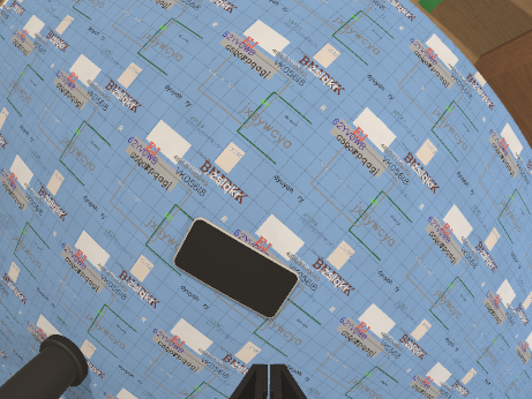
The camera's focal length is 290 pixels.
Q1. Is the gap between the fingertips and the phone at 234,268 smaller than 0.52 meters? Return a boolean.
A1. true

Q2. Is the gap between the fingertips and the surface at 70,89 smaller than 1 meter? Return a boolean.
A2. true

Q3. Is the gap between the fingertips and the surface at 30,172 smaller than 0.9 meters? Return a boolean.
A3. true

